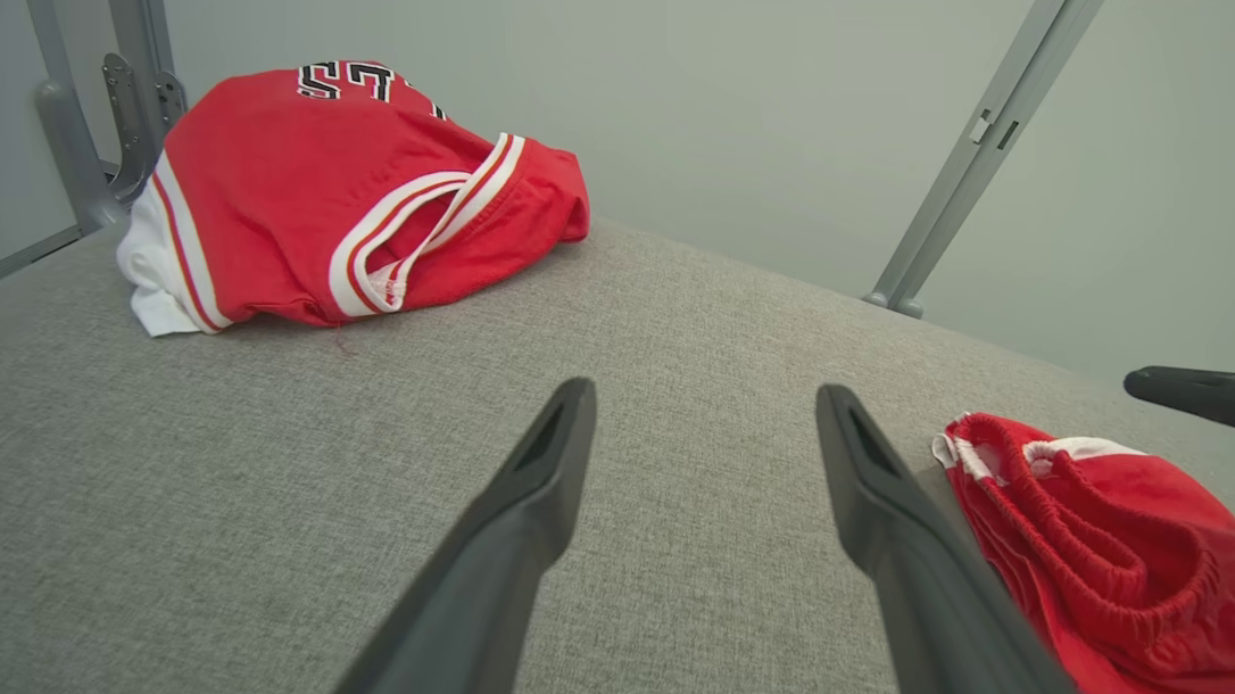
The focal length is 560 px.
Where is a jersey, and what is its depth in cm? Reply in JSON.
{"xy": [332, 211], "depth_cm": 24.1}
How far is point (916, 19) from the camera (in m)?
0.55
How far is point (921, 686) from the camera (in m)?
0.07
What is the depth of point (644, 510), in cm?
20.9
